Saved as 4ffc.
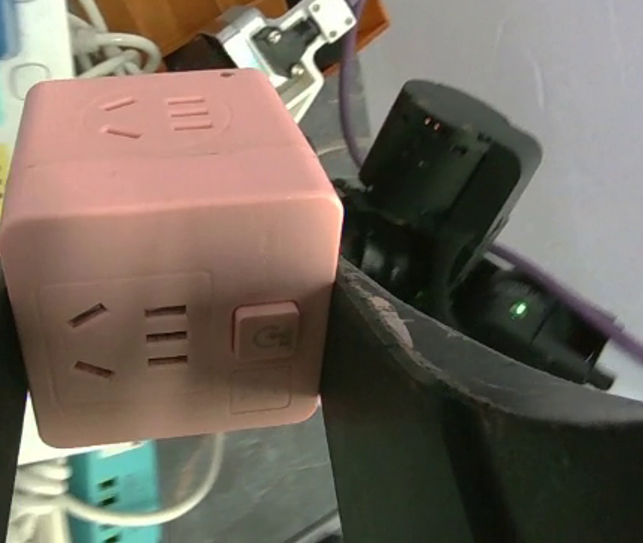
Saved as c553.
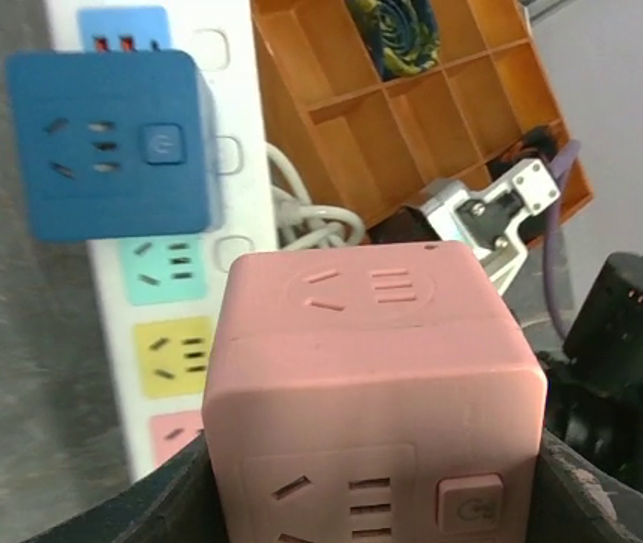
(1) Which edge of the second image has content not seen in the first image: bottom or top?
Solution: Top.
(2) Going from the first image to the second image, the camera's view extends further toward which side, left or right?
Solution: Left.
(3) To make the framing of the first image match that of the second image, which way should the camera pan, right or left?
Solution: Left.
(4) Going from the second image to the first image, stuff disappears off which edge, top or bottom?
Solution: Top.
